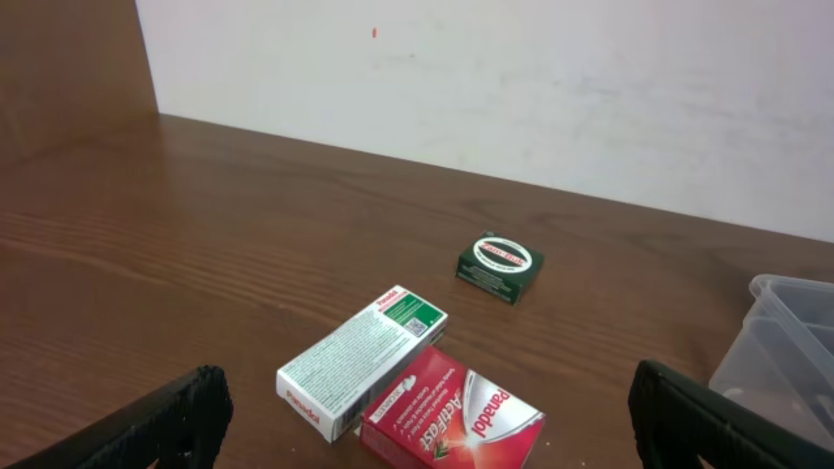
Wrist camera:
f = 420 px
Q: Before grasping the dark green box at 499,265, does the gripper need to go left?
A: no
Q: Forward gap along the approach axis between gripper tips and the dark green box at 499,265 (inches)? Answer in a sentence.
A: To be level with the dark green box at 499,265, the gripper must still advance 10.4 inches.
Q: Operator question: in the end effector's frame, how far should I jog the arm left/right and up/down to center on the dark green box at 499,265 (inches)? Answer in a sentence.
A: In the tool frame, pointing the fingers straight at the dark green box at 499,265 calls for a shift of 2.8 inches right and 4.8 inches down.
